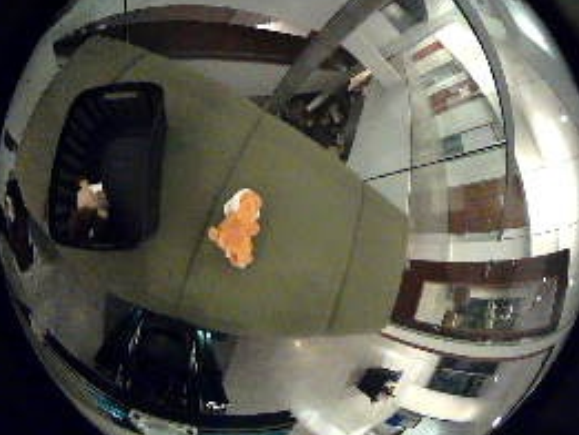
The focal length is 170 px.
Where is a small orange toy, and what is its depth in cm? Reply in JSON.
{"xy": [234, 234], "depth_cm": 38.5}
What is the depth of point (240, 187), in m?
0.49
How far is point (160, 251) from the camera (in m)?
0.35
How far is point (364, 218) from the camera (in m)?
0.76
